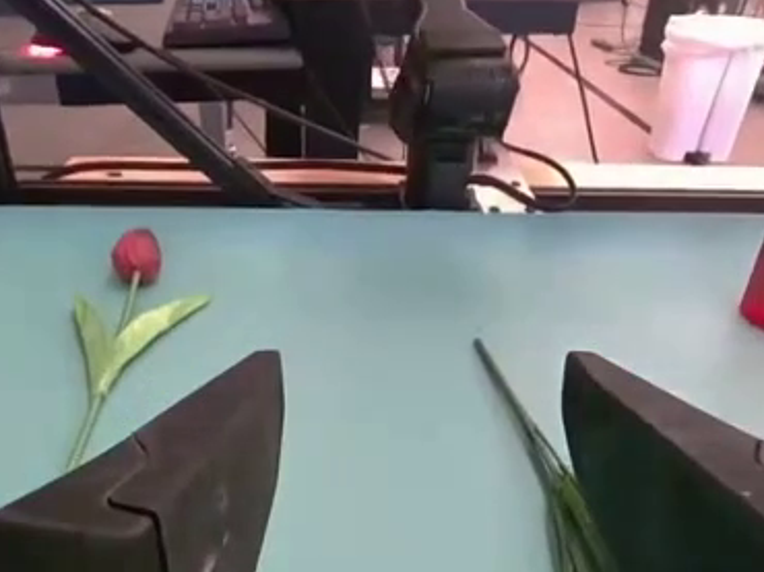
Alignment to the thin green stem at [96, 399], two components please: lateral and vertical. No need to be exact. 154 mm left and 136 mm down.
How far ahead of the fingertips is the thin green stem at [96, 399], measured along the gripper's pointing direction? No need to be exact. 215 mm or so.
